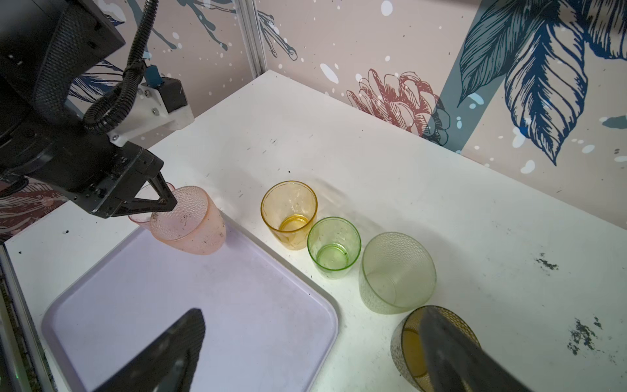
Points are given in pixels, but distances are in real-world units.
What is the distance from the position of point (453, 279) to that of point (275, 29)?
0.700 meters

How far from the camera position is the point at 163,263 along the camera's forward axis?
37.3cm

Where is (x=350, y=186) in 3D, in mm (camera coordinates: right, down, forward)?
(75, -11, 445)

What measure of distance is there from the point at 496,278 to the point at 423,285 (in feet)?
0.591

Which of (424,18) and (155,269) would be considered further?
(424,18)

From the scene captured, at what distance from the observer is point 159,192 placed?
0.266 m

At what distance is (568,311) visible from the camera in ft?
1.016

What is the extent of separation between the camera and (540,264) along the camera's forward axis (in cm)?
34.6

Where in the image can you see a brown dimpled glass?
[413, 353]

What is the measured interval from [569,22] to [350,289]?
18.10 inches

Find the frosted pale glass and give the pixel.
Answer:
[397,271]

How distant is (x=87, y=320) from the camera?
13.01 inches

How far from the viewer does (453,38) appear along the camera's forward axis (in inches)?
15.10

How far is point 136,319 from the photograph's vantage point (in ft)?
1.076

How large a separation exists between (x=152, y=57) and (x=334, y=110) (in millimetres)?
450

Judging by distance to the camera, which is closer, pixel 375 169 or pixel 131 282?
pixel 131 282

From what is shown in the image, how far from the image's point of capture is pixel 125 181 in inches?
7.79

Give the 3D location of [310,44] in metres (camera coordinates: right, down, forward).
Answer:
(-0.006, -0.362, 0.575)

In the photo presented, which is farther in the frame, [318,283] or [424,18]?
[424,18]
